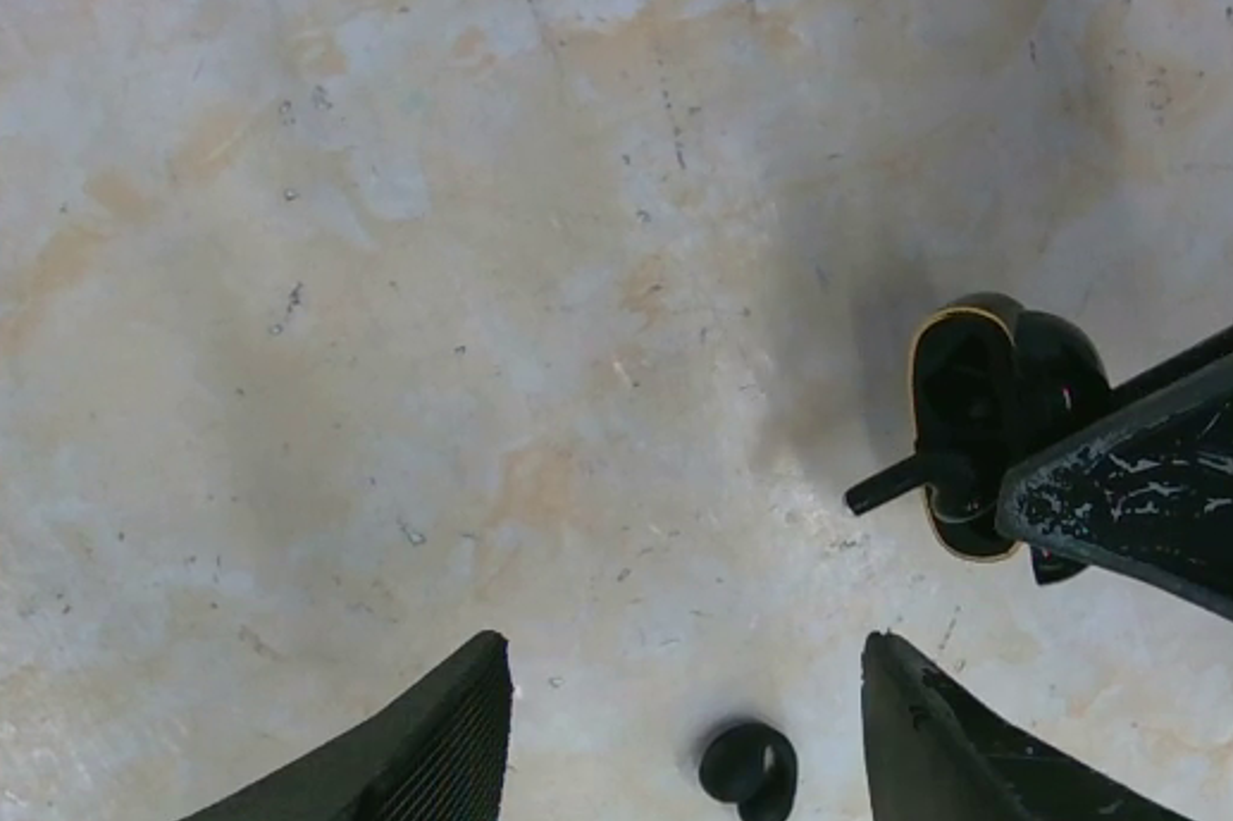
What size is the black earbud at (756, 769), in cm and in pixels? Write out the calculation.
True size ~ 2.1 cm
Edges: (729, 803), (784, 736)
Size in pixels = sqrt((784 - 729)**2 + (803 - 736)**2) = 87 px
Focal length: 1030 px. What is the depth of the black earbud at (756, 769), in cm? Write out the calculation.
Distance = focal length * true size / size in pixels = 1030 * 2.1 / 87 = 24.9 cm
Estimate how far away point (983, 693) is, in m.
0.267
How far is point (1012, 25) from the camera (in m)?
0.231
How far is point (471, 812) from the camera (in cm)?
11.7
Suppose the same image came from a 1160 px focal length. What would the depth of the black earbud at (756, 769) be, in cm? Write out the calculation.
Distance = focal length * true size / size in pixels = 1160 * 2.1 / 87 = 28.0 cm
